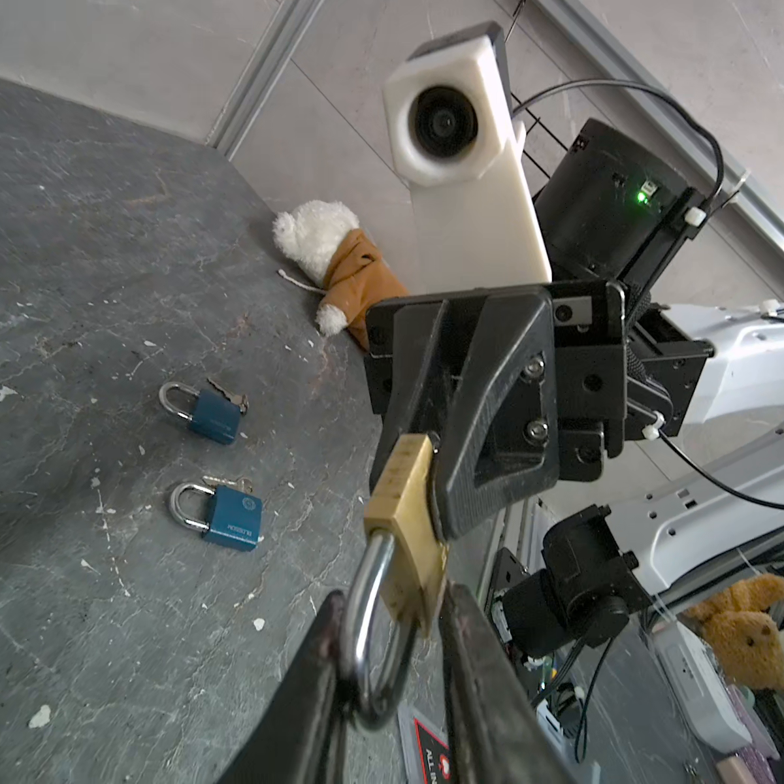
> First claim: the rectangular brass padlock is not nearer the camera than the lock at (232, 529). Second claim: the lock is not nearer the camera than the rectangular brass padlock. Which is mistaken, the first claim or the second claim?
The first claim.
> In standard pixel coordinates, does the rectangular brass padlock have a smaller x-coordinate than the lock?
No.
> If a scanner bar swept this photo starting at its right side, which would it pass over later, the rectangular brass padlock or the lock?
The lock.
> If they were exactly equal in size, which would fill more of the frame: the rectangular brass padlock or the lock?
The rectangular brass padlock.
